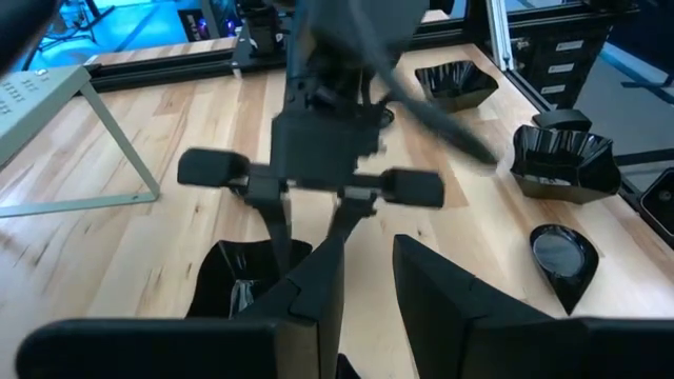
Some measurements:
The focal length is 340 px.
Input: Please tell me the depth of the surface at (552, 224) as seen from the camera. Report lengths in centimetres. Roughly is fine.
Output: It's 30 centimetres away.
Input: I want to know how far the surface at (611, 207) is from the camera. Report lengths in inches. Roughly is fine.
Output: The camera is 12 inches from the surface at (611, 207).
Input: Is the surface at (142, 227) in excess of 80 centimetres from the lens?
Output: no
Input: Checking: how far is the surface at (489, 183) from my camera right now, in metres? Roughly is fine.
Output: About 0.35 metres.
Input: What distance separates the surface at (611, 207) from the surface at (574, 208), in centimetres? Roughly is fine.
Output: Around 3 centimetres, point to point.
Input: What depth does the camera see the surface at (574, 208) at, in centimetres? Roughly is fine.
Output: 32 centimetres, roughly.
